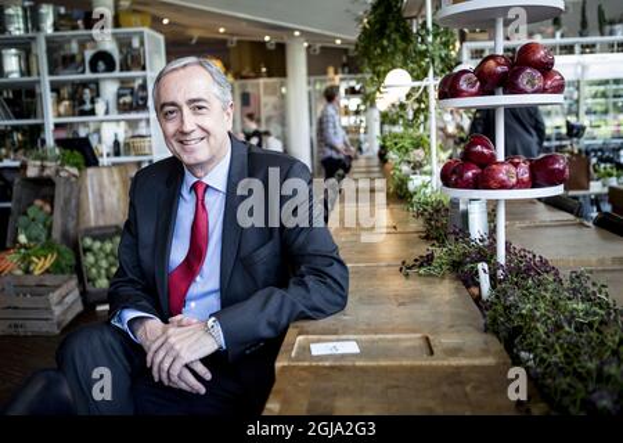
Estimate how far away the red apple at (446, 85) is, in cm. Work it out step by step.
Edge pixels: (447, 73), (442, 99)
True size ≈ 8.0 cm
Size in the image = √((447 - 442)² + (99 - 73)²) = 26 px
Focal length ≈ 670 px
Distance from the camera = focal length × true size / size in the image = 670 × 8.0 / 26 = 206.2 cm
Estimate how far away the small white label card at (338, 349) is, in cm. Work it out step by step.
Edge pixels: (309, 349), (359, 346)
True size ≈ 10.8 cm
Size in the image = √((359 - 309)² + (349 - 346)²) = 50 px
Distance from the camera = focal length × true size / size in the image = 670 × 10.8 / 50 = 144.7 cm
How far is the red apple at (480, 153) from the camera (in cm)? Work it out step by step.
Edge pixels: (460, 156), (496, 156)
True size ≈ 10.5 cm
Size in the image = 496 - 460 = 36 px
Distance from the camera = focal length × true size / size in the image = 670 × 10.5 / 36 = 195.4 cm
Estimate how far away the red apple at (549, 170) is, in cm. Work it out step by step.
Edge pixels: (530, 169), (569, 169)
True size ≈ 10.6 cm
Size in the image = 569 - 530 = 39 px
Distance from the camera = focal length × true size / size in the image = 670 × 10.6 / 39 = 182.1 cm
